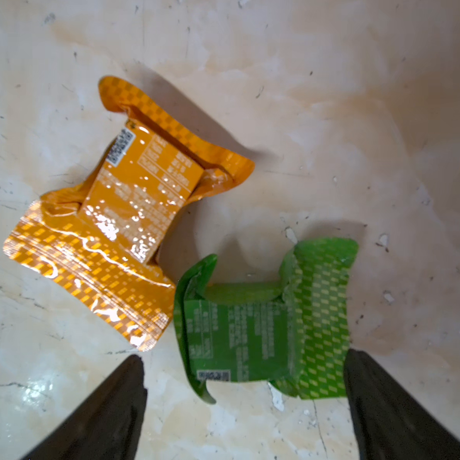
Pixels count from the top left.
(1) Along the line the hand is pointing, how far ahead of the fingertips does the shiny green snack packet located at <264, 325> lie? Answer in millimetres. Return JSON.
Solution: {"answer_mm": 9}
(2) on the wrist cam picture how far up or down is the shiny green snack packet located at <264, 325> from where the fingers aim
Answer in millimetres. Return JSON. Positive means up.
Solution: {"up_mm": 10}
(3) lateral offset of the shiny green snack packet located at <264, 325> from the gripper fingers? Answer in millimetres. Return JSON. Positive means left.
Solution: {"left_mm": -6}
